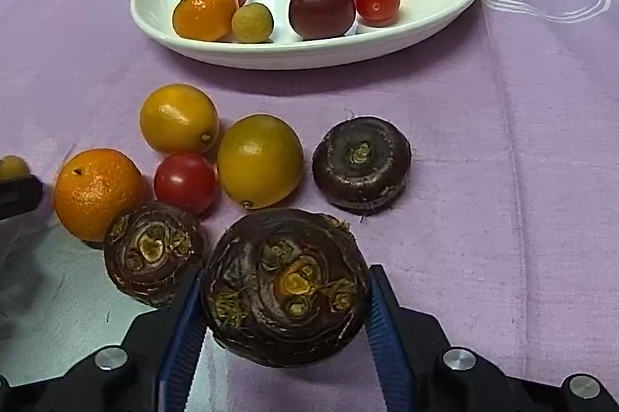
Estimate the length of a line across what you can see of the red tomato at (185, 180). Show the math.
True size: about 2.8 cm
Edges: (157, 169), (216, 192)
Apparent size = sqrt((216 - 157)^2 + (192 - 169)^2) = 63 px
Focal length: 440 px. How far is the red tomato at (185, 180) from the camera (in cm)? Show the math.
Distance = focal length * true size / apparent size = 440 * 2.8 / 63 = 19.6 cm
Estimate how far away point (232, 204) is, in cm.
19.5
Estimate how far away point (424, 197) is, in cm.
18.1
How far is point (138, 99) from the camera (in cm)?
25.8
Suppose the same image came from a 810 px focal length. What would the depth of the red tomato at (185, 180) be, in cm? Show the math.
Distance = focal length * true size / apparent size = 810 * 2.8 / 63 = 36.0 cm
